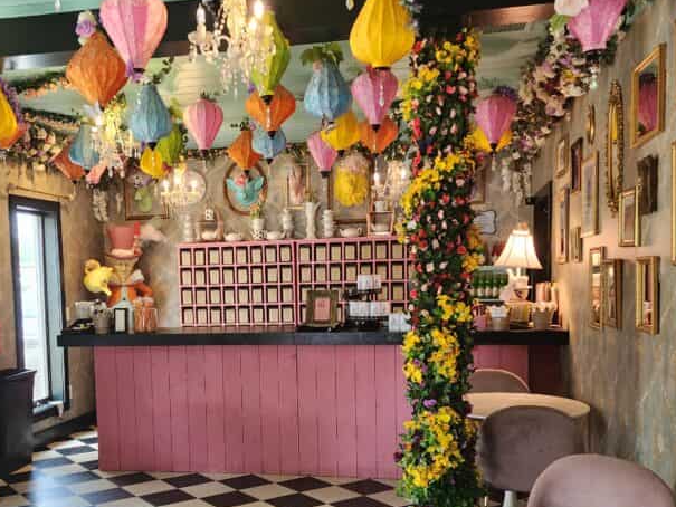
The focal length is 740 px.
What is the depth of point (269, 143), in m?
5.211
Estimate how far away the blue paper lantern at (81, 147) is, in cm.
514.8
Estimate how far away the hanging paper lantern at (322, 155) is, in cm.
540.2
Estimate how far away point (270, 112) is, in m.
4.082
